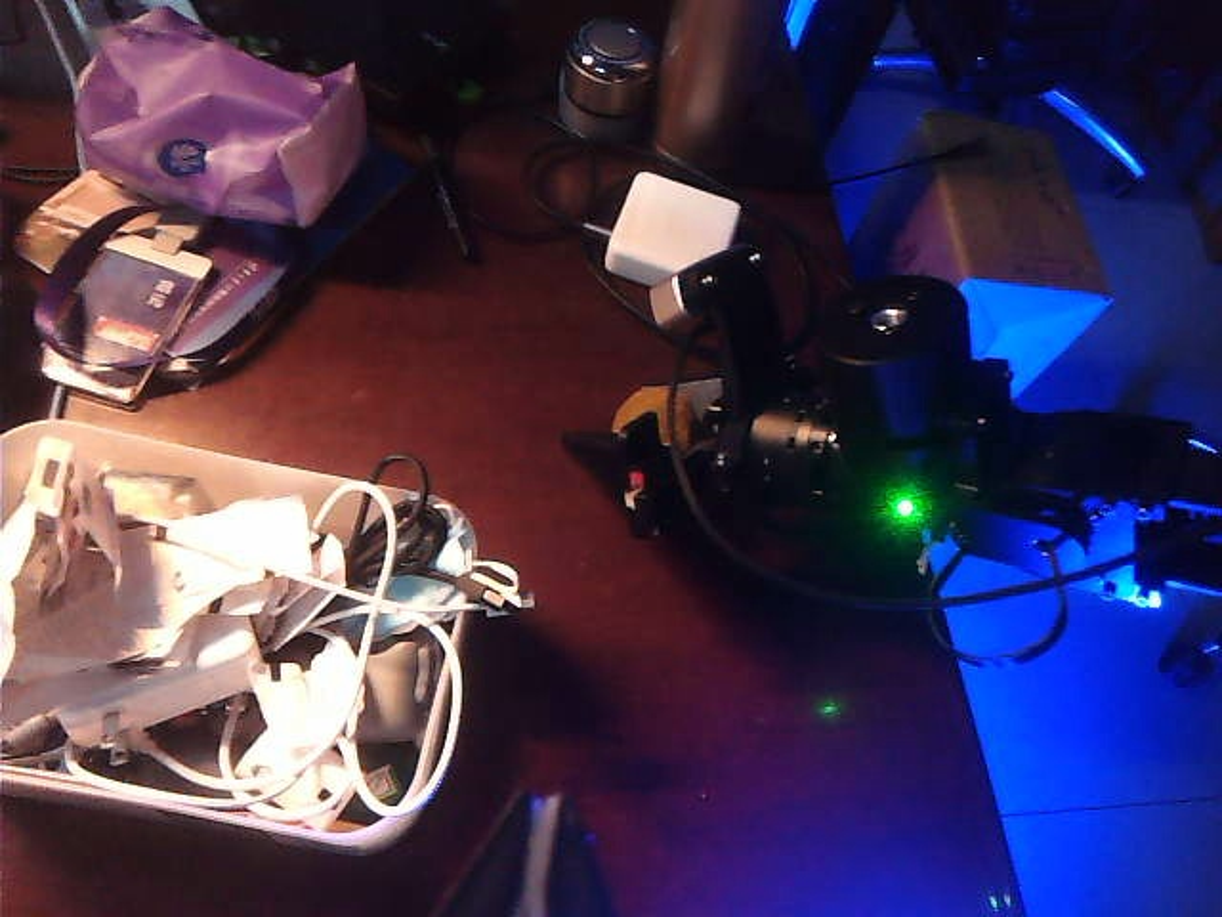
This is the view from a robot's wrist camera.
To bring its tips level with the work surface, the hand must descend 14in.
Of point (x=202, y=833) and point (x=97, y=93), point (x=202, y=833) is lower.
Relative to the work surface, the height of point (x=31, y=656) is 4in.
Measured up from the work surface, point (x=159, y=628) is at 3in.
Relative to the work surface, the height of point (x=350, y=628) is 2in.
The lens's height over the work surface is 18in.
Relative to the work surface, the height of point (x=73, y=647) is 3in.
